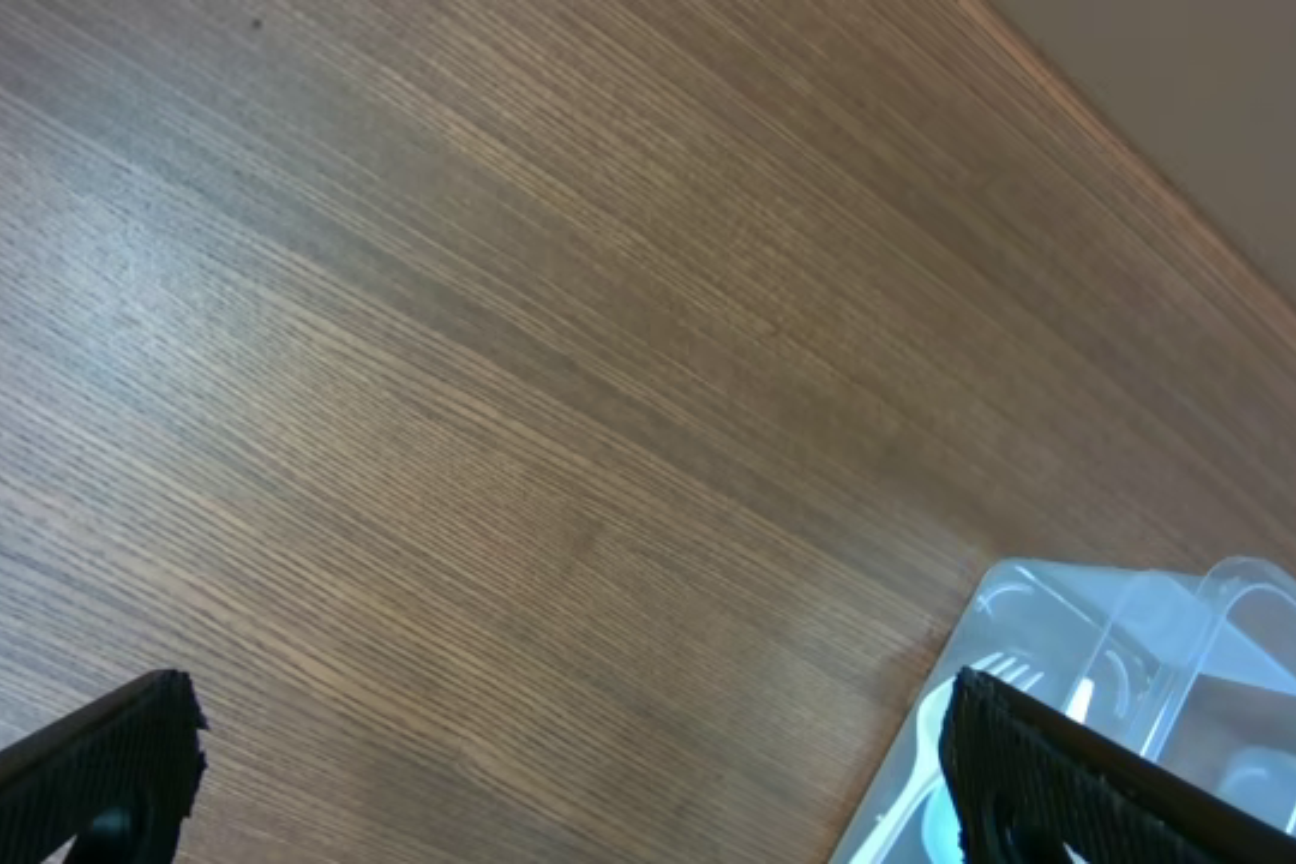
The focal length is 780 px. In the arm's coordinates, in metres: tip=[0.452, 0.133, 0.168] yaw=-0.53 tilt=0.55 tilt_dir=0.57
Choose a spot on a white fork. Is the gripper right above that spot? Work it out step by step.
White fork: at (906, 802)
Going straight down, the gripper lands at: (432, 544)
Offset right in the image ≈ 0.193 m
Offset up in the image ≈ -0.108 m
Image right, in the arm's axes = (cos(yaw), sin(yaw)) = (cos(-0.53), sin(-0.53)) = (0.863, -0.506)
Image up, in the arm's axes = (-sin(yaw), cos(yaw)) = (0.506, 0.863)
Move = offset right * image right + offset up * image up = 0.193 * (0.863, -0.506) + (-0.108) * (0.506, 0.863) = (0.112, -0.191) m
Target = tip + move = (0.452, 0.133) + (0.112, -0.191) = (0.564, -0.058) m
Distance to move = sqrt(0.112^2 + (-0.191)^2) = 0.221 m
Lined up (within 0.02 m)? 0.221 >= 0.02, so no
